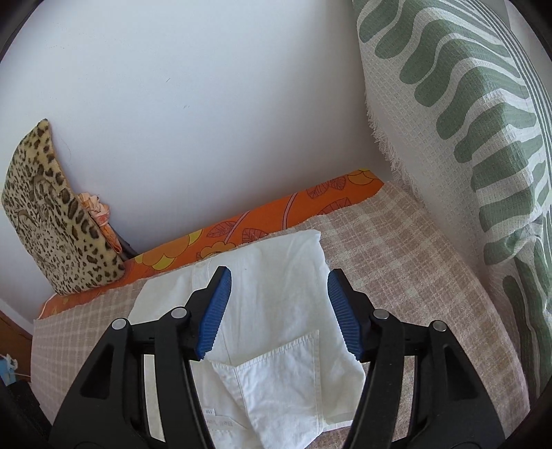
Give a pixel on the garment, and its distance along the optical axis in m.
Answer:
(276, 311), 0.153 m

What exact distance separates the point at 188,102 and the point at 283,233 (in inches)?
9.25

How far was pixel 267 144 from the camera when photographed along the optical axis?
1.096 feet

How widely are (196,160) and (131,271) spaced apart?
23.1 centimetres

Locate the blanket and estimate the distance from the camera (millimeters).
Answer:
(396, 249), 197 millimeters

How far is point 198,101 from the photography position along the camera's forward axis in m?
0.27

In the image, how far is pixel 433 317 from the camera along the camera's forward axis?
137mm

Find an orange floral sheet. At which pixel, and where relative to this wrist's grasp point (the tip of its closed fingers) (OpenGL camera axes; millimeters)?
(241, 227), offset (-52, 24, -173)

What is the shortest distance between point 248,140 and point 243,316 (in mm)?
260

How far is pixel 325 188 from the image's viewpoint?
0.990 feet

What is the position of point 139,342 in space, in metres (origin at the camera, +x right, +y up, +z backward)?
(-0.053, -0.048, -0.060)

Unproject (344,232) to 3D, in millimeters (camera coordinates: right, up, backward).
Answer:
(75, -16, -234)

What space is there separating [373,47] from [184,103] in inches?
11.27

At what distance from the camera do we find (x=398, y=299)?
162mm

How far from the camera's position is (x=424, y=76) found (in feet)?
0.57

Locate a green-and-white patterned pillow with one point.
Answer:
(465, 137)

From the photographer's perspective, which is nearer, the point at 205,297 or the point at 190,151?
the point at 205,297

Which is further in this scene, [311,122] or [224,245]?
[311,122]

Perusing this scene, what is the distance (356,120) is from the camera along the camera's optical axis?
0.33 metres

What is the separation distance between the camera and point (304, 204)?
29.2 cm

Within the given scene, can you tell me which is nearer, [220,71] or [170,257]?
[220,71]
